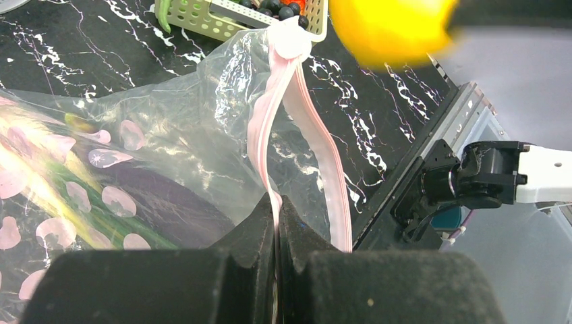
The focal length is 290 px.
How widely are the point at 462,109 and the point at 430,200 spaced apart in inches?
9.95

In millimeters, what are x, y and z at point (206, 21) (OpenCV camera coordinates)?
(-89, -173, 350)

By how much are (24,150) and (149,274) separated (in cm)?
34.2

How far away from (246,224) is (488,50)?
0.679m

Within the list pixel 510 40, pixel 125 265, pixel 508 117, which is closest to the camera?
pixel 125 265

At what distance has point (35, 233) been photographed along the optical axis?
0.276 m

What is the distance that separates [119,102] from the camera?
326 mm

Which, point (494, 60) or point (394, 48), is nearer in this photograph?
point (394, 48)

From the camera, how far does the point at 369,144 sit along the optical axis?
475mm

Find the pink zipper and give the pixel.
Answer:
(266, 135)

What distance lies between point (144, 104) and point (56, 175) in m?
0.114

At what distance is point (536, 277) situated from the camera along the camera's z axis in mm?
605

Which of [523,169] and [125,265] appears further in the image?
[523,169]

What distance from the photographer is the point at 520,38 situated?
0.527 meters

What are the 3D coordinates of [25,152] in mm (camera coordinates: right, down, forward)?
(-248, -12, 279)

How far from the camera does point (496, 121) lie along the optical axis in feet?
2.109

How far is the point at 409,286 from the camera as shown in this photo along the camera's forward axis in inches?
1.21

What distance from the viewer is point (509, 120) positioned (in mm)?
637
